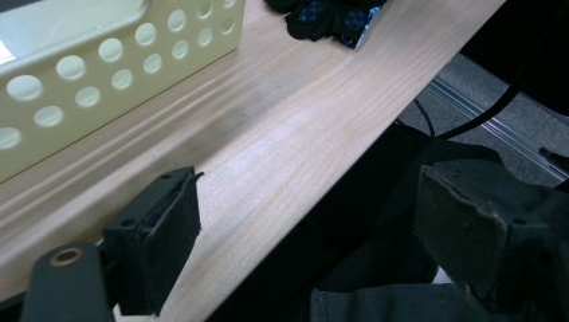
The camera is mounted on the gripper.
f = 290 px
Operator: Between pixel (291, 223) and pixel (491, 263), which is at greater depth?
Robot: Pixel (291, 223) is deeper.
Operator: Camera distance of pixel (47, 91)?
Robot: It's about 4.0 in away.
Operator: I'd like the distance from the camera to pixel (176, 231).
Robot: It's roughly 2.9 in from the lens.
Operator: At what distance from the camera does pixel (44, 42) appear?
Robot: Approximately 5.9 in.
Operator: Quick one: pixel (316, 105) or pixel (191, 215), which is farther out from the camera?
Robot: Pixel (316, 105), I'd say.
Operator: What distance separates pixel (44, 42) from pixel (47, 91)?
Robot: roughly 2.9 in
